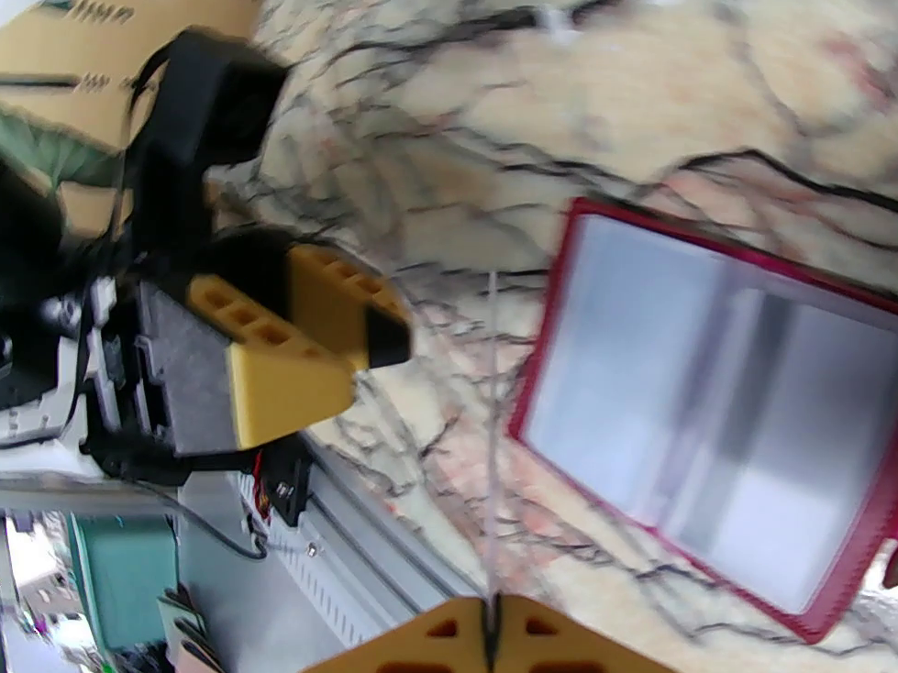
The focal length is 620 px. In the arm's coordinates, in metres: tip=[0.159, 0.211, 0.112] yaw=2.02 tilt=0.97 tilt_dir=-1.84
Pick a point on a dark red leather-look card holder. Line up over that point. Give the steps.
Dark red leather-look card holder: at (758, 409)
Going straight down, the gripper lands at: (775, 454)
Error right in the image ≈ -0.006 m
Error up in the image ≈ 0.014 m
Image right, in the arm's axes = (cos(yaw), sin(yaw)) = (cos(2.02), sin(2.02)) = (-0.434, 0.901)
Image up, in the arm's axes = (-sin(yaw), cos(yaw)) = (-0.901, -0.434)
Move = error right × image right + error up × image up = -0.006 × (-0.434, 0.901) + 0.014 × (-0.901, -0.434) = (-0.010, -0.011) m
Target = tip + move = (0.159, 0.211) + (-0.010, -0.011) = (0.149, 0.200) m
Distance to move = √((-0.010)² + (-0.011)²) = 0.015 m
Lined up before moving (within 0.02 m)? 0.015 < 0.02, so yes
